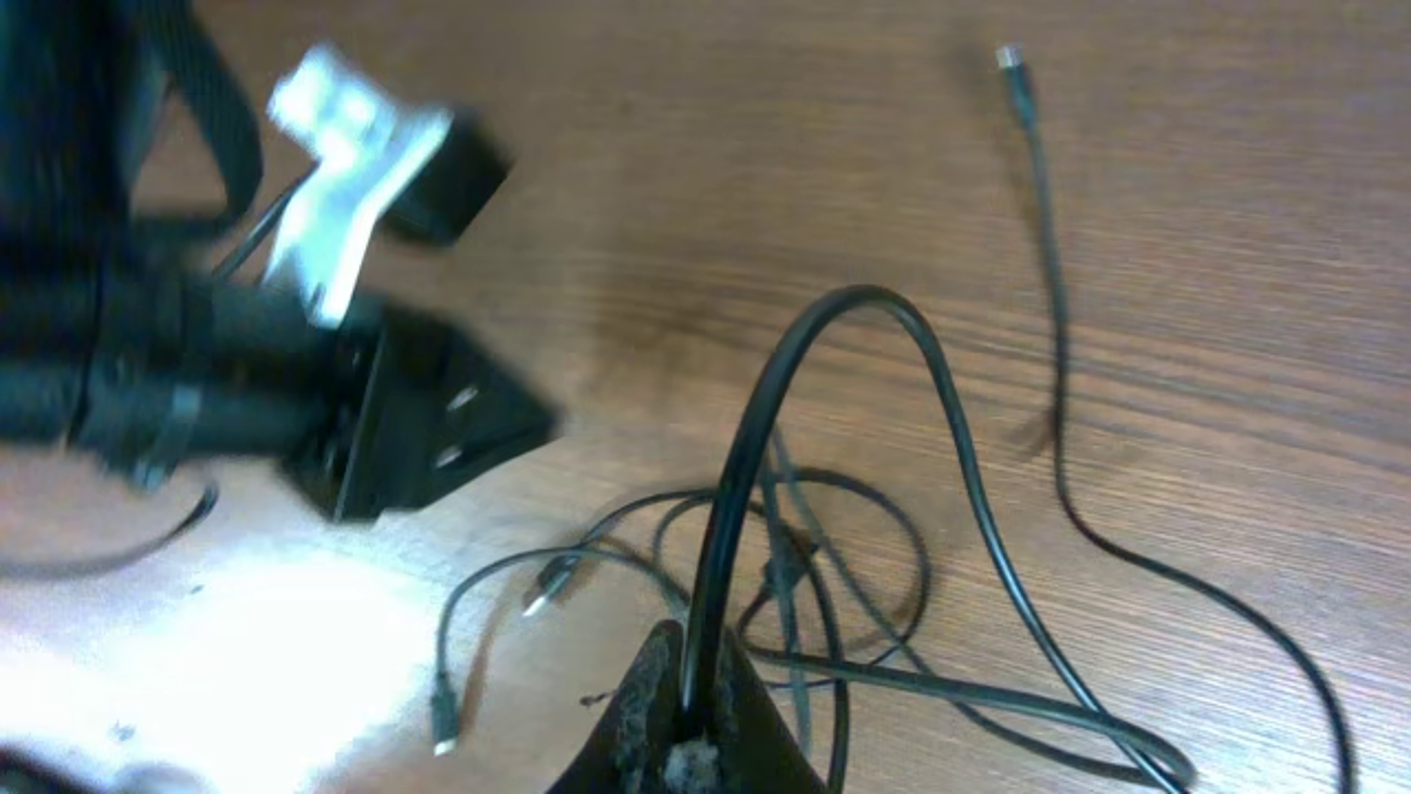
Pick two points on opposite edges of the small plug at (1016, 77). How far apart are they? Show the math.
Physical size ≈ 3.6 cm
Opposite edges: (1006, 45), (1032, 127)
Size in the image = √((1032 − 1006)² + (127 − 45)²) = 86 px
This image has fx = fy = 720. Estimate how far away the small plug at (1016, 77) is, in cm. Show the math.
Depth = focal length × physical size / size in the image = 720 × 3.6 / 86 = 30.1 cm
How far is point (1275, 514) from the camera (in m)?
0.250
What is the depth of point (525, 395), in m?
0.277
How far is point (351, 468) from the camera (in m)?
0.206
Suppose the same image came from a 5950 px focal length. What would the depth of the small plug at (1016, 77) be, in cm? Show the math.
Depth = focal length × physical size / size in the image = 5950 × 3.6 / 86 = 249.1 cm
